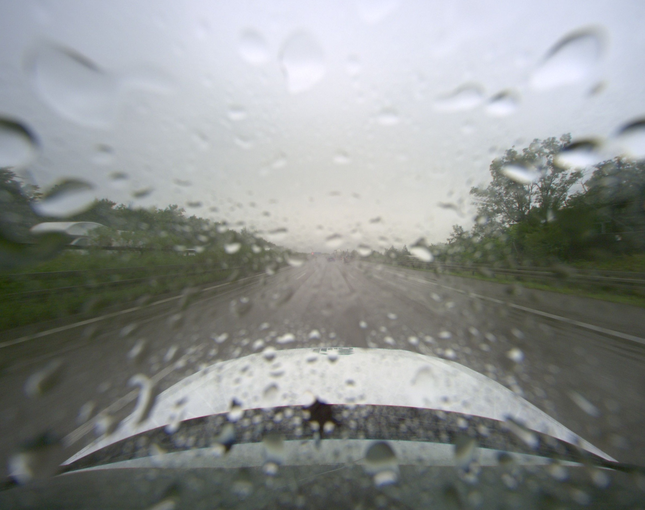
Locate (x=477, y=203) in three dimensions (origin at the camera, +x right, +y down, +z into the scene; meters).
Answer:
(25.07, -8.18, 39.13)

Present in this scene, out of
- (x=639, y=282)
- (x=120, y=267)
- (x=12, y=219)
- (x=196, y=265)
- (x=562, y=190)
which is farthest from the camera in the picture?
(x=562, y=190)

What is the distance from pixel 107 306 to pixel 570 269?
16588mm

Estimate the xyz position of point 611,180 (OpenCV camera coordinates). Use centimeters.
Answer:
(4071, -1041, 3362)

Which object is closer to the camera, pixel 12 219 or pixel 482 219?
pixel 12 219

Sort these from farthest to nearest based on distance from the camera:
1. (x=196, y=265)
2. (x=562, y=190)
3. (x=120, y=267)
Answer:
(x=562, y=190) → (x=196, y=265) → (x=120, y=267)

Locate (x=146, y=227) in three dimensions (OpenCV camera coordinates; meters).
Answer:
(-27.79, -4.37, 40.00)

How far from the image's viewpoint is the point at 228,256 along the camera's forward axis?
18487 millimetres

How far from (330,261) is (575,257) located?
1541 inches

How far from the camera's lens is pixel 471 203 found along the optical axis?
1566 inches

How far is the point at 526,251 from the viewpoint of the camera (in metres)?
17.0

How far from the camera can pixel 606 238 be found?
10.3 meters

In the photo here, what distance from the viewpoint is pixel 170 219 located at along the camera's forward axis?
140 ft

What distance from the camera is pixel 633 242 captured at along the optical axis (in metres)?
9.61

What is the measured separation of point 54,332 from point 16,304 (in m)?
0.96

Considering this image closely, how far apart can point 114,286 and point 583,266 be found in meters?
18.5

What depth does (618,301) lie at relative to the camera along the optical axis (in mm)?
7239

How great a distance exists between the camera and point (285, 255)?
4155 centimetres

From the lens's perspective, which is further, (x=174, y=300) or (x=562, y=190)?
(x=562, y=190)

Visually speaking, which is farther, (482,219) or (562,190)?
(482,219)

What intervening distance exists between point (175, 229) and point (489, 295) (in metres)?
52.2

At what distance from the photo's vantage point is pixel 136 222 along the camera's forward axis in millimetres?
39332

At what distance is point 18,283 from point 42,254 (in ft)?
7.33
